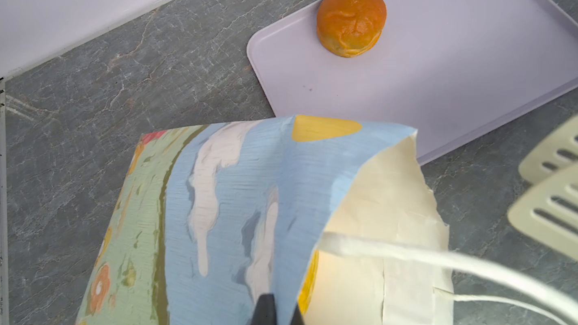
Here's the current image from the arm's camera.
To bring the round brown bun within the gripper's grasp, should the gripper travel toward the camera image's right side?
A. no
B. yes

B

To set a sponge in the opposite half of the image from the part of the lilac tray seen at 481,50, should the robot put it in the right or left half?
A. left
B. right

A

